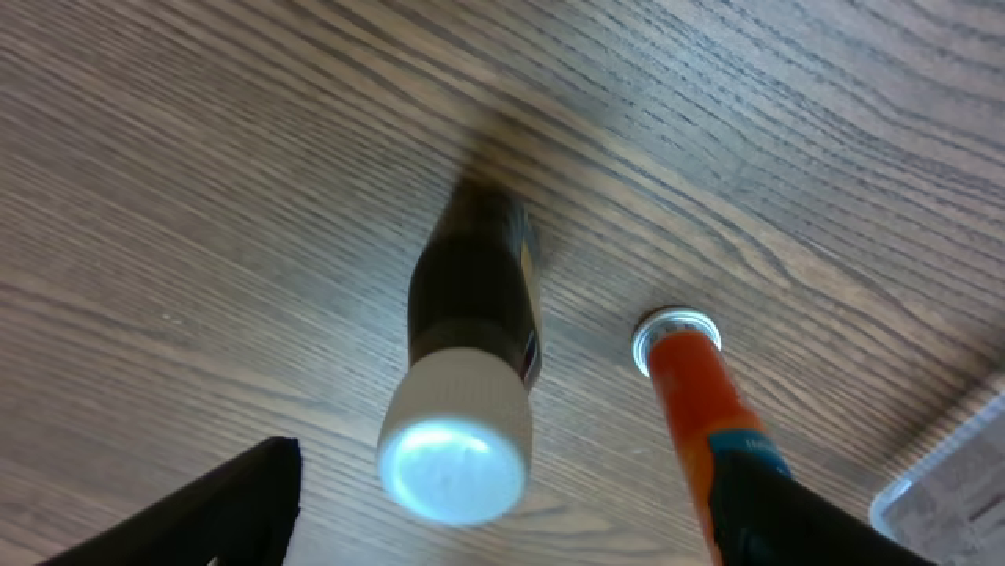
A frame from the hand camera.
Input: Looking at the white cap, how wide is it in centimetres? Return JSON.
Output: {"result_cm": 2.7}
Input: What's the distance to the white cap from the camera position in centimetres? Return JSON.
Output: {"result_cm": 8.7}
